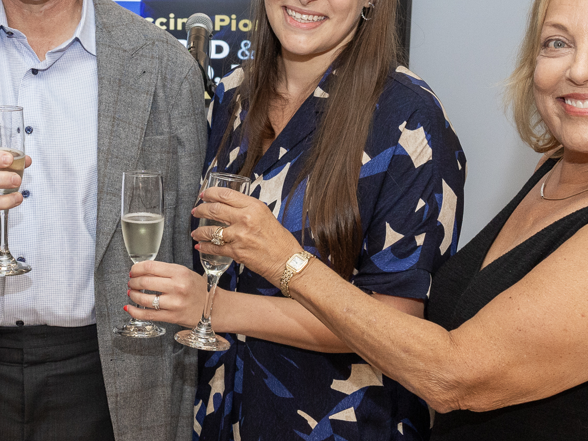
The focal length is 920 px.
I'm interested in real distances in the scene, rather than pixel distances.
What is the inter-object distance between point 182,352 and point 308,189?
1.65ft

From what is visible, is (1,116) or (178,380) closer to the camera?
(1,116)

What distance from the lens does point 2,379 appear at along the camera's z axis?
1884 millimetres

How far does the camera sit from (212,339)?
161 centimetres

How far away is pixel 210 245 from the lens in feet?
5.10

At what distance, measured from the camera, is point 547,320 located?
145cm

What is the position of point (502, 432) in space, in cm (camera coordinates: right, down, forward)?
(34, 35, 160)

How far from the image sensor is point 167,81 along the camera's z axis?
1.99 meters

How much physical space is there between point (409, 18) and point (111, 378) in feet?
8.16

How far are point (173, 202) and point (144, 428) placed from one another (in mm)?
484

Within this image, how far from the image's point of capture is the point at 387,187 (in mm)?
1752

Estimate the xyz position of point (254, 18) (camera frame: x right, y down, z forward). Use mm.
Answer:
(-91, -456, 2062)

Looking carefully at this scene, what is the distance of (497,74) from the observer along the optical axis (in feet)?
13.4

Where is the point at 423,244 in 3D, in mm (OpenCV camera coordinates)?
(236, 44, 1756)

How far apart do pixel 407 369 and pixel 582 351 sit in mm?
262

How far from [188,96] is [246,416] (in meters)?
0.70

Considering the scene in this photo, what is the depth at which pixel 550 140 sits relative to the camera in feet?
6.27

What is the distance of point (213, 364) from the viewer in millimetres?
1956

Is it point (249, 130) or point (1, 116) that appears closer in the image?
point (1, 116)

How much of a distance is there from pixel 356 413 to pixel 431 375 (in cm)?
34

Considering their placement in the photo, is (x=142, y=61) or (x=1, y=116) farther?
(x=142, y=61)
